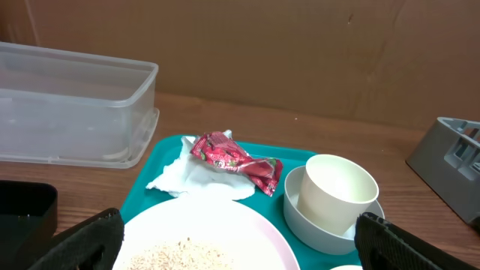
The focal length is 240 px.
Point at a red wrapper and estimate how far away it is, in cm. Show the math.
Pixel: (236, 159)
Edges: (198, 138), (278, 180)
Size in the image = sqrt((278 - 198)^2 + (180 - 138)^2) = 90 px
Actual size: about 13.5 cm
Distance from the camera = focal length * actual size / size in the image = 240 * 13.5 / 90 = 36.0 cm
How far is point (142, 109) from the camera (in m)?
0.363
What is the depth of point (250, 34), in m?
0.531
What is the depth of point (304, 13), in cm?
51.0
